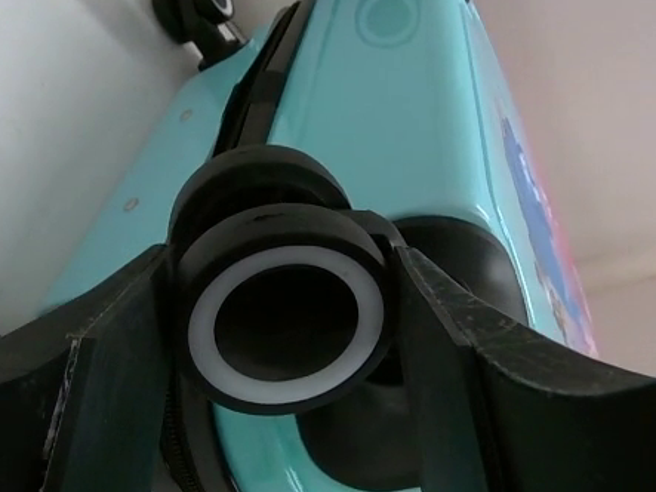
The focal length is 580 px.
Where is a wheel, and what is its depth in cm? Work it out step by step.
Location: (288, 320)
Endpoints: (176, 309), (393, 309)
Span in pixels = 393 - 176 = 217 px
Actual span: about 4.9 cm
Depth = focal length * actual span / span in pixels = 580 * 4.9 / 217 = 13.1 cm
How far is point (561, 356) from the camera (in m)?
0.077
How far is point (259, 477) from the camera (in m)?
0.179
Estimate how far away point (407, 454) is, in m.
0.170
